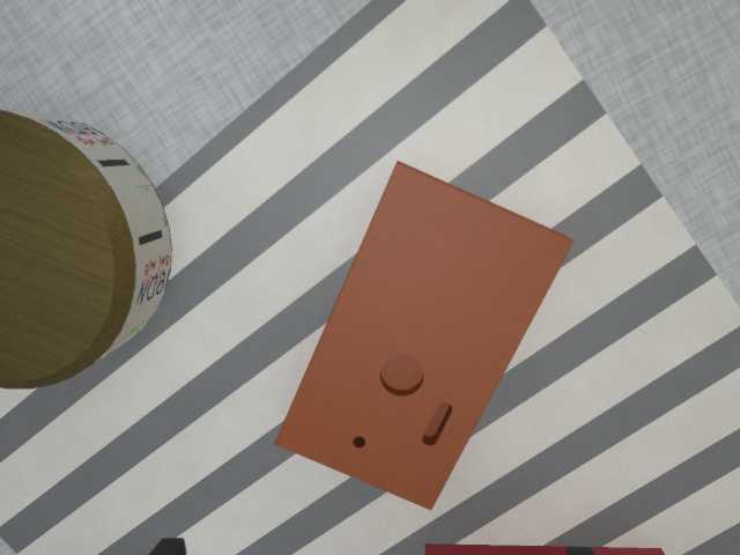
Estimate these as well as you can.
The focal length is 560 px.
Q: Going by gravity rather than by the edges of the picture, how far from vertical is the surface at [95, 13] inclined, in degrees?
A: 90
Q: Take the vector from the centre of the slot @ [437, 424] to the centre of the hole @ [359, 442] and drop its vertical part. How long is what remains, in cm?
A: 2.7
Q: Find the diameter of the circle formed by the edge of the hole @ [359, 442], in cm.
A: 0.4
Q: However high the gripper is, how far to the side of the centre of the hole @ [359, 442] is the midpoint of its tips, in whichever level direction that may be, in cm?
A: 1.4
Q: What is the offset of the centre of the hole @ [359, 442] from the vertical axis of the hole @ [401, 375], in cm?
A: 2.8
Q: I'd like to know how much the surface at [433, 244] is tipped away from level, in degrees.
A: 0
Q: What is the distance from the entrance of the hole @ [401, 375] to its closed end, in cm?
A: 0.5
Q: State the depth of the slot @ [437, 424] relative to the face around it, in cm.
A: 0.6
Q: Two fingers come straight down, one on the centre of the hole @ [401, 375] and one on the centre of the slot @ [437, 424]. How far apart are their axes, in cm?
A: 2.1
